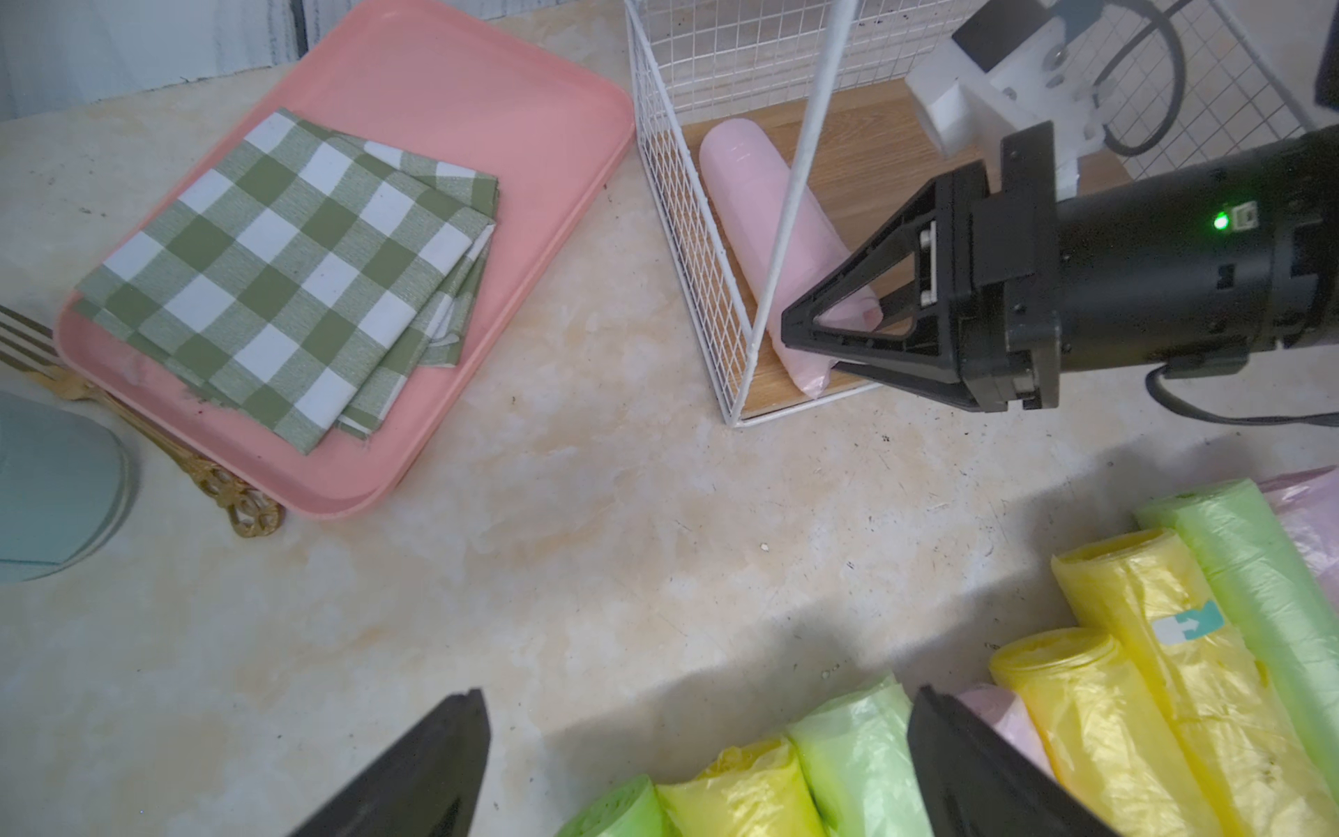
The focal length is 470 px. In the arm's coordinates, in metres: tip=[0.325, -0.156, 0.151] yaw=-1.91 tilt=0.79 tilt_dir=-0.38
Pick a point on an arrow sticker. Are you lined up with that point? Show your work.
Arrow sticker: pixel (1188, 623)
Spot straight below the gripper: (676, 652)
Gap right in the image ≈ 0.209 m
Gap up in the image ≈ 0.013 m
Image right, in the arm's axes = (cos(yaw), sin(yaw)) = (cos(-1.91), sin(-1.91)) = (-0.333, -0.943)
Image up, in the arm's axes = (-sin(yaw), cos(yaw)) = (0.943, -0.333)
Move = gap right × image right + gap up × image up = 0.209 × (-0.333, -0.943) + 0.013 × (0.943, -0.333) = (-0.057, -0.201) m
Target = tip + move = (0.325, -0.156) + (-0.057, -0.201) = (0.268, -0.357) m
Distance to move = √((-0.057)² + (-0.201)²) = 0.209 m
Lined up (within 0.02 m)? 0.209 ≥ 0.02, so no
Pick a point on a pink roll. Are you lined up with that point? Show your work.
Pink roll: pixel (746, 190)
Spot straight below the gripper: (676, 652)
Gap right in the image ≈ 0.038 m
Gap up in the image ≈ 0.221 m
Image right, in the arm's axes = (cos(yaw), sin(yaw)) = (cos(-1.91), sin(-1.91)) = (-0.333, -0.943)
Image up, in the arm's axes = (-sin(yaw), cos(yaw)) = (0.943, -0.333)
Move = gap right × image right + gap up × image up = 0.038 × (-0.333, -0.943) + 0.221 × (0.943, -0.333) = (0.196, -0.109) m
Target = tip + move = (0.325, -0.156) + (0.196, -0.109) = (0.521, -0.265) m
Distance to move = √(0.196² + (-0.109)²) = 0.224 m
Lined up (within 0.02 m)? 0.224 ≥ 0.02, so no
